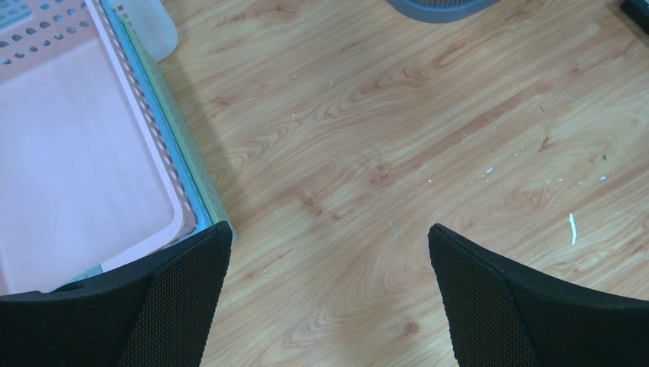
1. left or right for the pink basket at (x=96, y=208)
Left.
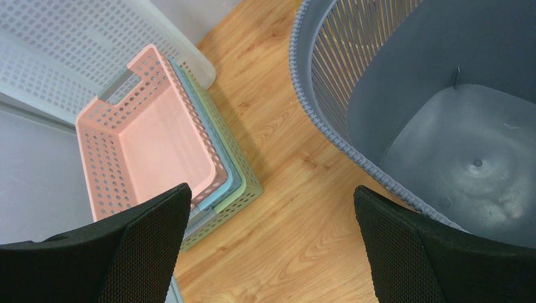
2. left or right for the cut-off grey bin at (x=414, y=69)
Right.
